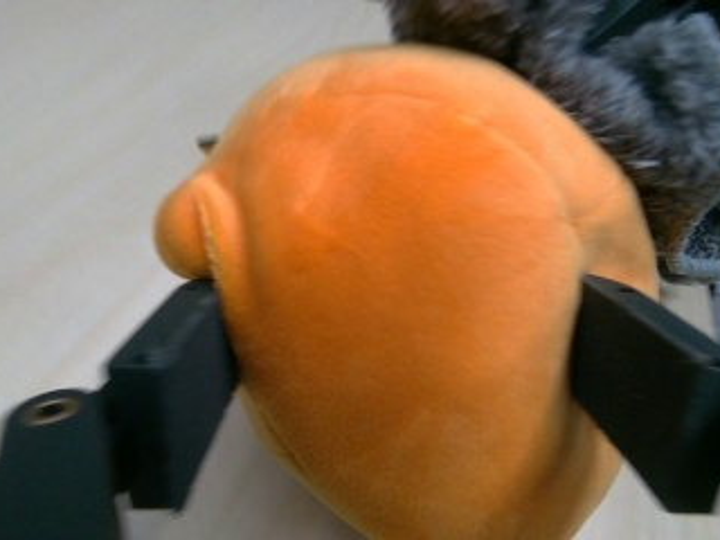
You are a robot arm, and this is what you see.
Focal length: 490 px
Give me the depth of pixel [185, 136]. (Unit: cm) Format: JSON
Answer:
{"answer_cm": 25.5}
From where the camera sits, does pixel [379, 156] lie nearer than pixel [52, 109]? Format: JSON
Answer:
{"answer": true}
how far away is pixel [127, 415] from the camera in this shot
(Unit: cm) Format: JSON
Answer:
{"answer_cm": 6.3}
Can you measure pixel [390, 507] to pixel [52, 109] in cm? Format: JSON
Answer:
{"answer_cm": 27.3}
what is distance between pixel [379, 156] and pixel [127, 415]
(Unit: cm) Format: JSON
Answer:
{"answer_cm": 5.3}
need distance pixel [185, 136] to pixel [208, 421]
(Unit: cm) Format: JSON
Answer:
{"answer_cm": 21.2}
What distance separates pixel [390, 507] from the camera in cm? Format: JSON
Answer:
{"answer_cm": 8.3}
